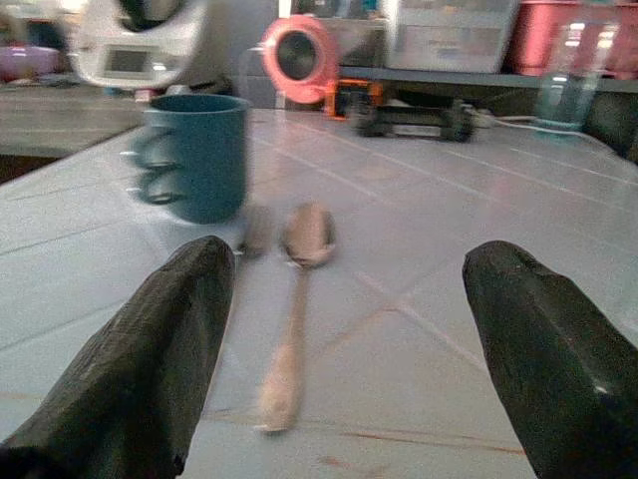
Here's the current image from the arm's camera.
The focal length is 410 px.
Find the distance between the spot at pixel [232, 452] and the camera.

Its depth is about 0.156m.

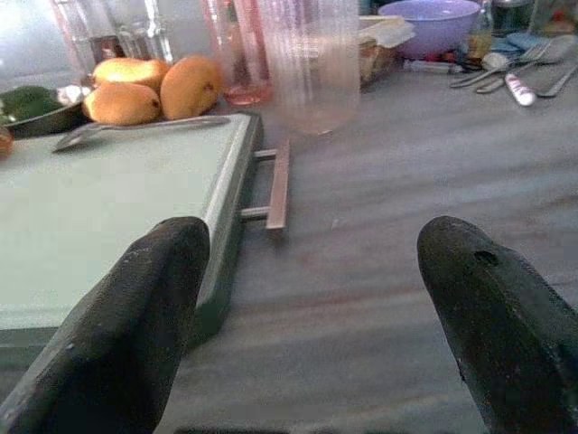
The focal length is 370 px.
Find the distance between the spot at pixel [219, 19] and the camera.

Its depth is about 0.433m.

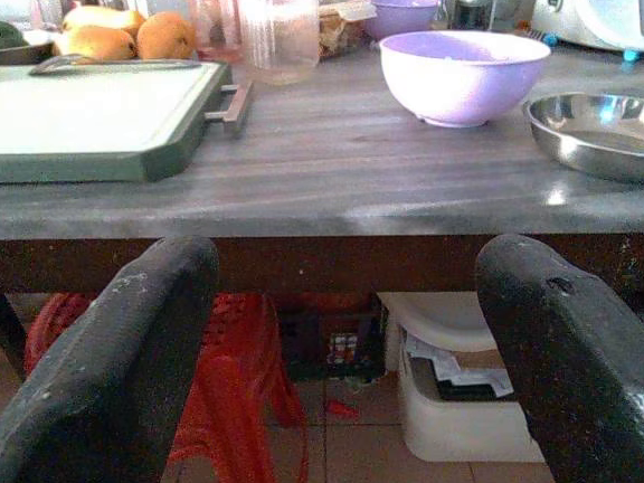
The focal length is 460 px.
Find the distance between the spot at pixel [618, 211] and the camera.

Its depth is about 0.277m.

